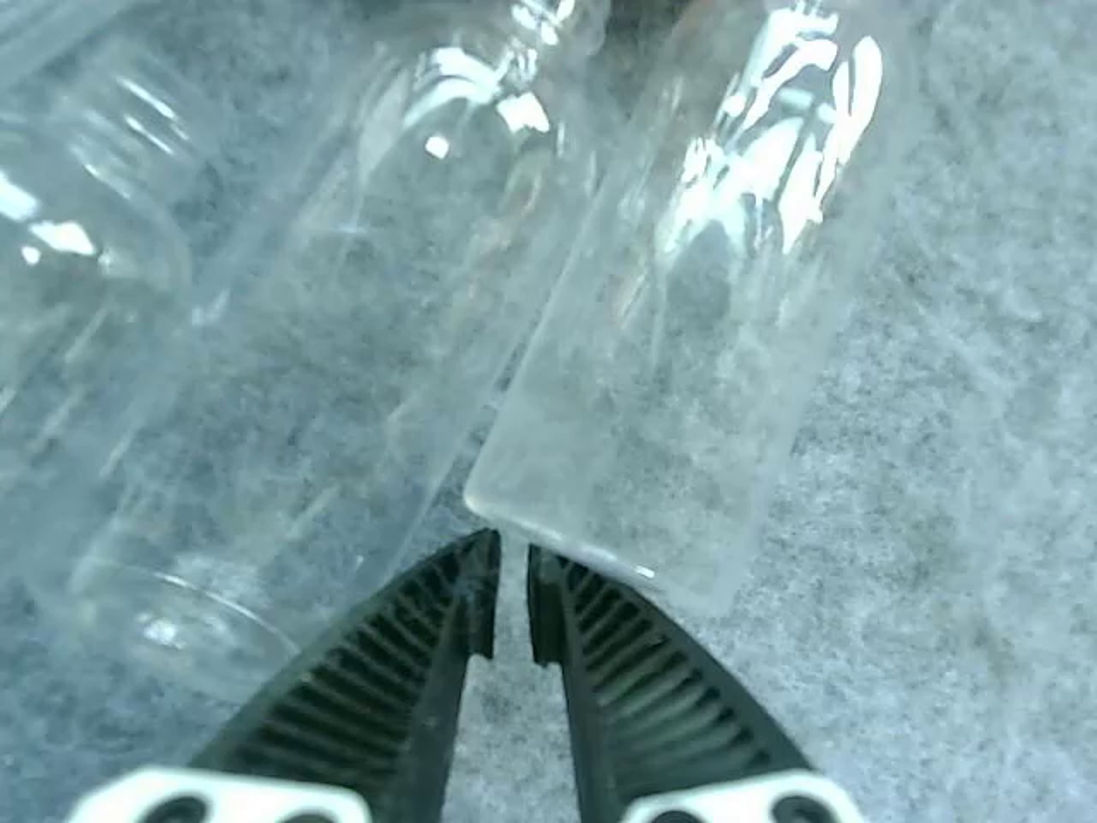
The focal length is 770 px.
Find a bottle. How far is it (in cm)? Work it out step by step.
Pixel: (638, 444)
Edge pixels: (587, 219), (835, 325)
Span in pixels = √((835 - 587)² + (325 - 219)²) = 270 px
Real span ≈ 5.0 cm
Depth = focal length · real span / span in pixels = 770 · 5.0 / 270 = 14.3 cm
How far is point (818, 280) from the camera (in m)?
0.144
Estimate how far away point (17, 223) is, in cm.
12.0
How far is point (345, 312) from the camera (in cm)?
12.8
